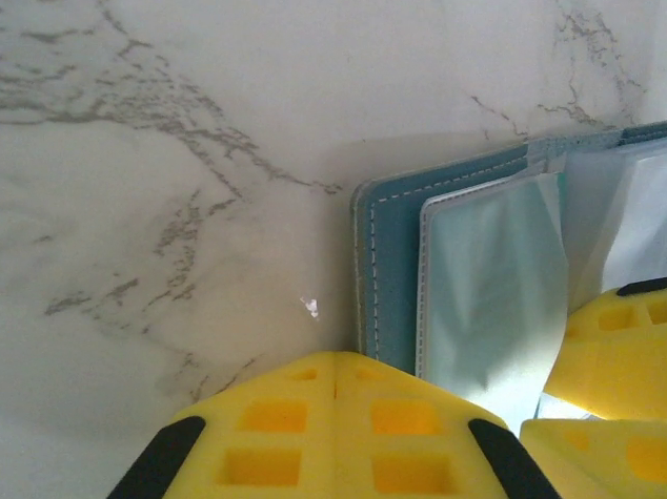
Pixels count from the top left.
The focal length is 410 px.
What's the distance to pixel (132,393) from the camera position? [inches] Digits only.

2.7

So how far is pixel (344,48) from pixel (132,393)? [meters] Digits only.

0.071

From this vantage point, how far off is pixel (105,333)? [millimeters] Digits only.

64

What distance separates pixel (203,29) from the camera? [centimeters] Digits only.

6.0

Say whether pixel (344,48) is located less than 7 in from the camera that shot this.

yes

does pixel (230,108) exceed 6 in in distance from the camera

no

